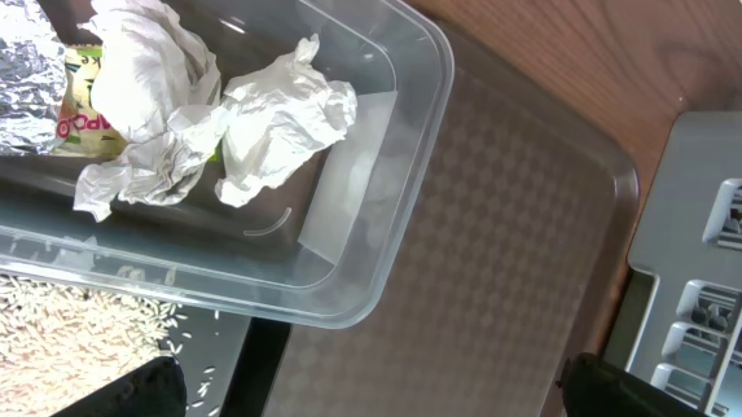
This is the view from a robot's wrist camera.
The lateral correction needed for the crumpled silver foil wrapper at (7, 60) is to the left.
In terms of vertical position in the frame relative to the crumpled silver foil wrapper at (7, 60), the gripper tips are further down.
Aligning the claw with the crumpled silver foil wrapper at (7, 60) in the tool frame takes 15.0 cm to the left and 5.9 cm up.
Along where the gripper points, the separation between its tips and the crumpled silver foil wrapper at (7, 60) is 11.4 cm.
